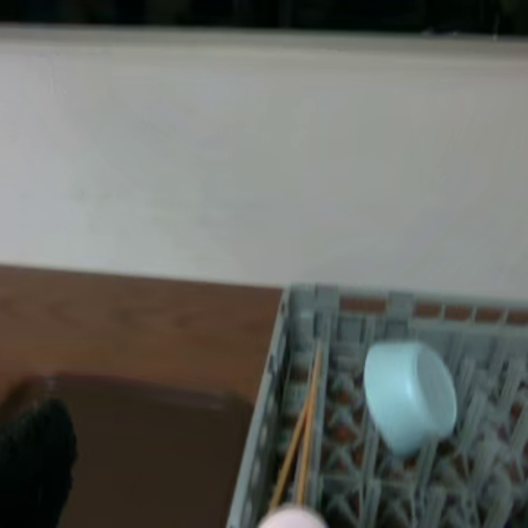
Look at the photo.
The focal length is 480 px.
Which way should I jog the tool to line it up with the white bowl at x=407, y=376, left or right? right
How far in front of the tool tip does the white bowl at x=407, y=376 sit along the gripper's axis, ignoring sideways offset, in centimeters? around 29.8 cm
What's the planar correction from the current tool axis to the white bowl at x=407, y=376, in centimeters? right 10.4 cm and down 21.8 cm
